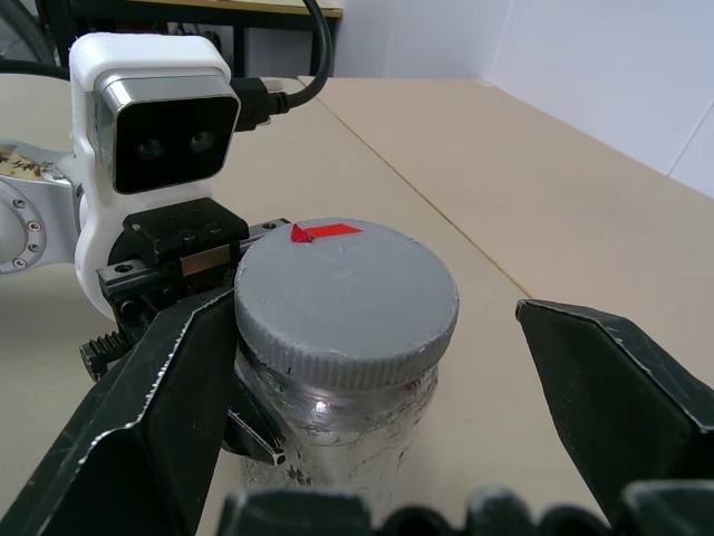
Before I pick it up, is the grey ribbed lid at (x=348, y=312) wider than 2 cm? yep
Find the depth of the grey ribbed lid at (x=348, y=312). about 0.084 m
